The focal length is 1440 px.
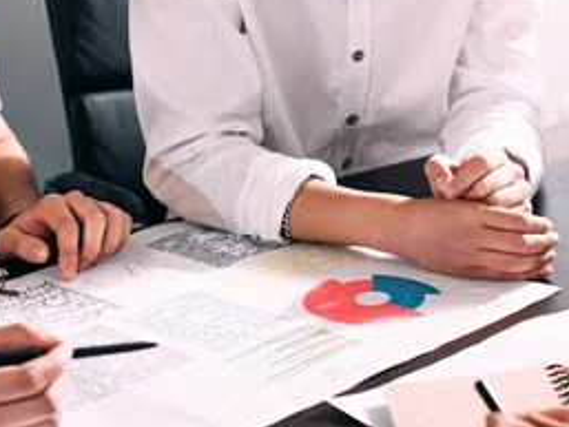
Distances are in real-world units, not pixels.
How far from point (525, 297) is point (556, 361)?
0.15 meters

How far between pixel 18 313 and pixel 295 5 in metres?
0.70

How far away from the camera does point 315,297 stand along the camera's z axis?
1.37 m

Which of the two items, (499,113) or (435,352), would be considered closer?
(435,352)

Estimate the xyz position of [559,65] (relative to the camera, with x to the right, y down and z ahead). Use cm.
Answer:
(60, -32, 320)

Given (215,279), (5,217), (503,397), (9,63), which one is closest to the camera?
(503,397)

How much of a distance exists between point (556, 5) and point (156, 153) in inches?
64.9

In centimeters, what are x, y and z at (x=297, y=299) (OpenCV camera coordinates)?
(1, 8, 137)

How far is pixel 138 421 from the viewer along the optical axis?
3.73 ft

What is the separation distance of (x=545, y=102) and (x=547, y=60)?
94 millimetres

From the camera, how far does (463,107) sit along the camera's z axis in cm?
188

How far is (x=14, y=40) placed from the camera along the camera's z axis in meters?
2.78

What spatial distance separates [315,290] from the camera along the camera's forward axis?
1.39 metres

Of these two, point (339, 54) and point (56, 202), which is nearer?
point (56, 202)

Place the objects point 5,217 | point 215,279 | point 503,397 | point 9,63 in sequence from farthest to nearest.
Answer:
point 9,63 > point 5,217 > point 215,279 > point 503,397

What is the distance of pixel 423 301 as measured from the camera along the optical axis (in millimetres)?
1366

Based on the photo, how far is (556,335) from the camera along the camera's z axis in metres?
1.27

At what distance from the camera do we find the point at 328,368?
4.00 ft

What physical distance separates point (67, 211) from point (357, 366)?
41 centimetres

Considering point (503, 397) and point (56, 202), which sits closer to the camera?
point (503, 397)

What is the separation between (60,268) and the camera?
1.44m

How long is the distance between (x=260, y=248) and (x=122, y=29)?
2.42ft

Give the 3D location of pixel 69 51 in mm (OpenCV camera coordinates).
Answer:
(-321, -242, 2134)
